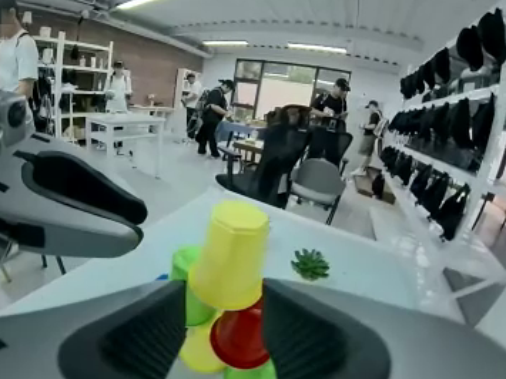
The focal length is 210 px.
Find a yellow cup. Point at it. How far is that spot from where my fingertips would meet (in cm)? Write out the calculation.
Where the fingertips would meet: pixel (210, 275), depth ~ 10.7 cm
Yellow cup: pixel (225, 275), depth ~ 16.3 cm
Forward = object depth - fingertip depth = 16.3 - 10.7 = 5.6 cm
Right of the fingertips ~ 0.9 cm
Down from the fingertips ~ 2.9 cm
Straight-line distance = sqrt(forward**2 + right**2 + down**2) = sqrt(5.6**2 + 0.9**2 + 2.9**2) = 6.4 cm
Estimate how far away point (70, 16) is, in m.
2.966
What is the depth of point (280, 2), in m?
2.886
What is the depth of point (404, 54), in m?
3.262
